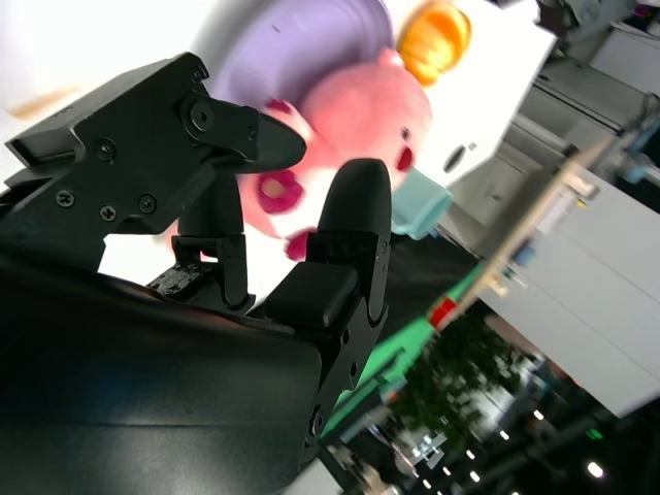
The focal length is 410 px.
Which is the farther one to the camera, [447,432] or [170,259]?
[447,432]

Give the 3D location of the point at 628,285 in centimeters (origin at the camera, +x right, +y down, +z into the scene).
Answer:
(157.8, 18.4, 214.6)

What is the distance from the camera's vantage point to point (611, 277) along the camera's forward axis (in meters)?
2.179

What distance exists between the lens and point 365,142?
0.311 meters

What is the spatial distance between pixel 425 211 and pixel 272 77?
267 millimetres

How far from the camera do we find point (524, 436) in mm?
4143

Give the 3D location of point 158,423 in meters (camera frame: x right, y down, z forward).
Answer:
(-0.025, 0.025, 0.058)

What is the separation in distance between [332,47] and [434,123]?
0.951 feet

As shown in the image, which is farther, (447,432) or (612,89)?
(447,432)

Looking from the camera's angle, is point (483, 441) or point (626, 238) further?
point (483, 441)

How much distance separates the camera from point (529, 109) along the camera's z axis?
224.4 centimetres

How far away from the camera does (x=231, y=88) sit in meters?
0.287

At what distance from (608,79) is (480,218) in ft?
4.084

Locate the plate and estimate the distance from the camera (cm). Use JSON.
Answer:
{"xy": [300, 35], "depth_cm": 29.9}

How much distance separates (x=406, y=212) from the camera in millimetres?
511

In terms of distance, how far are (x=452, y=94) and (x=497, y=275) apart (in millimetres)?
2219

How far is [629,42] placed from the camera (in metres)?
2.438

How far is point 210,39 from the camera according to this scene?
0.840ft
